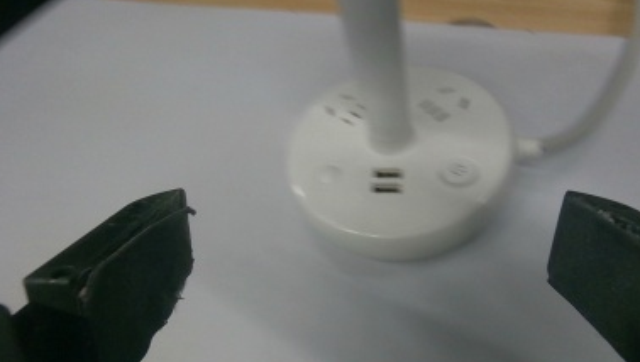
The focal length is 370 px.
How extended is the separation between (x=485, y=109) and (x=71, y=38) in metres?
0.471

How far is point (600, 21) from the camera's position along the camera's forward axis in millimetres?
269

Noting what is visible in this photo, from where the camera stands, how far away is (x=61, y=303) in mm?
56

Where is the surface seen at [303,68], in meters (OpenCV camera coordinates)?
(-0.012, -0.089, 0.293)

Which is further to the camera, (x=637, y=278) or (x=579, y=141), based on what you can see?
(x=579, y=141)

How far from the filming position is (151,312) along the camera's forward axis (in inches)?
2.82

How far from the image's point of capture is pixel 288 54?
0.309 meters

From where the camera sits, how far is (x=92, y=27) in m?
0.442

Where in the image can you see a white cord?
[598,98]

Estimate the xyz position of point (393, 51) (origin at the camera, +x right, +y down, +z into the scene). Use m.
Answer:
(0.029, -0.050, 0.141)

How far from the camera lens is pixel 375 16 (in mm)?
128

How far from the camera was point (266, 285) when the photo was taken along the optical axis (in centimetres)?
19.5

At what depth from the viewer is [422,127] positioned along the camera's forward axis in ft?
0.621

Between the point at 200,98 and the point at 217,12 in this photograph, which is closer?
the point at 200,98

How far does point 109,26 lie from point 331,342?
1.450ft

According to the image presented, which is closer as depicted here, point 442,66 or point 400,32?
point 400,32

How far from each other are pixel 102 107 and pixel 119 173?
9.6cm

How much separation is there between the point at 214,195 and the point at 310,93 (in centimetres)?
10.1
